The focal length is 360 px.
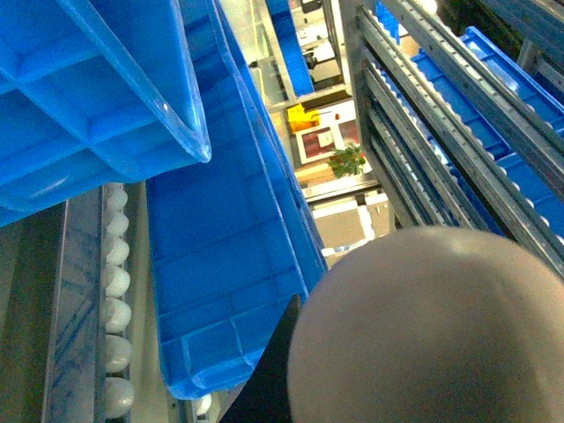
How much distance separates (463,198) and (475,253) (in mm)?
842

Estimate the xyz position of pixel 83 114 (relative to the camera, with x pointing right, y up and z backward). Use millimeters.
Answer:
(-62, 32, -105)

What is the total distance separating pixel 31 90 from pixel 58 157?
2.6 cm

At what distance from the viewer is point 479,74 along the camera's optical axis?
1.840 ft

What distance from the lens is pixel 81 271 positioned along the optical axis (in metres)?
0.272

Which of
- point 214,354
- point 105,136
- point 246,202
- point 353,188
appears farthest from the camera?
point 353,188

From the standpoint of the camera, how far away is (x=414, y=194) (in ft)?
3.751

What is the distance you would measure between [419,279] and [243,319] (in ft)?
0.892

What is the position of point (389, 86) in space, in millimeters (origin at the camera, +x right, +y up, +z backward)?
(276, 378, -986)

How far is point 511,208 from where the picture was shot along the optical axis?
2.089 ft

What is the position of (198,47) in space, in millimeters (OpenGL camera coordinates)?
(-145, 276, -553)

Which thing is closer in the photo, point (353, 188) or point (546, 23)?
point (546, 23)

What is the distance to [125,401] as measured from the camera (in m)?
0.344

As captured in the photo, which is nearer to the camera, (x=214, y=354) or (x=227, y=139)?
(x=214, y=354)

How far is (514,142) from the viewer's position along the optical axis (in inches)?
20.36

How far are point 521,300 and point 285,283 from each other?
0.272 metres

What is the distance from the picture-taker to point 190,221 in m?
0.384

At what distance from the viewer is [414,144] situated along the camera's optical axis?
945 mm

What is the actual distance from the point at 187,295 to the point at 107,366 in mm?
91

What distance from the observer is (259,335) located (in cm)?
31.5

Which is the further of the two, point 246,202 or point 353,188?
point 353,188

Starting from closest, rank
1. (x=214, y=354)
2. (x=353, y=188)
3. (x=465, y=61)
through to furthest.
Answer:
(x=214, y=354), (x=465, y=61), (x=353, y=188)
